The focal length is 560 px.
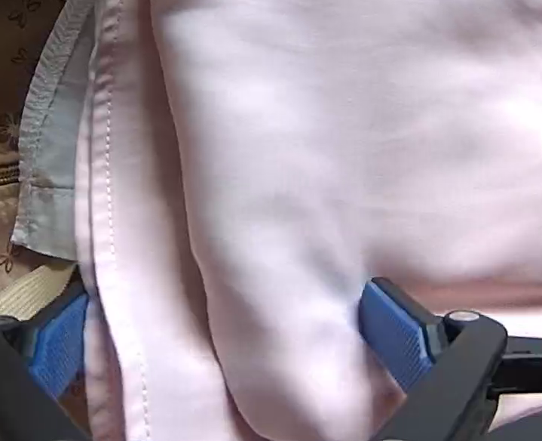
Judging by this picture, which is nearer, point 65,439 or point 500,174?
point 65,439

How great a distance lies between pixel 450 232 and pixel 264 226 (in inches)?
2.19

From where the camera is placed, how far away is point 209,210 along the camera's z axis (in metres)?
0.142

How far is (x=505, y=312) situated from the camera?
0.539ft

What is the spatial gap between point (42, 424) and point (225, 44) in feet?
0.362

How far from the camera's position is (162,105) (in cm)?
15.4

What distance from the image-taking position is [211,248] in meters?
0.142

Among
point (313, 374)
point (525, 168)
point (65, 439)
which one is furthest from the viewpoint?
point (525, 168)

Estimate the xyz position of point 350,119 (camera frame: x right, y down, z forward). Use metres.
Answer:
(0.022, -0.027, 0.152)

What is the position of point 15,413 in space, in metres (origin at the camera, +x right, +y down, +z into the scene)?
(-0.034, 0.028, 0.069)

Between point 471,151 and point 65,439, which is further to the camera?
point 471,151

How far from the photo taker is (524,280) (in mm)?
162

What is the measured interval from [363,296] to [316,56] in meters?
0.067

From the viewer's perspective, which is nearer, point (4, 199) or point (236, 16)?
point (236, 16)

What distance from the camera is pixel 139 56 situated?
0.503 ft

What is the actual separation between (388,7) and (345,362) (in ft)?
0.336

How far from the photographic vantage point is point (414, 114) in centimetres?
15.7

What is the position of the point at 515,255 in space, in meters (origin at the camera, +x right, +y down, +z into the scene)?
(0.075, 0.012, 0.161)

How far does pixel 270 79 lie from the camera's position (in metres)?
0.148

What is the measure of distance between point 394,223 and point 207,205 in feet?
0.168

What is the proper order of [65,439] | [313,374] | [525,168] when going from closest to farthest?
[65,439] < [313,374] < [525,168]

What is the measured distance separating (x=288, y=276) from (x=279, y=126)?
3.9 centimetres

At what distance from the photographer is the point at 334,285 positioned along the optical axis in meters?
0.144
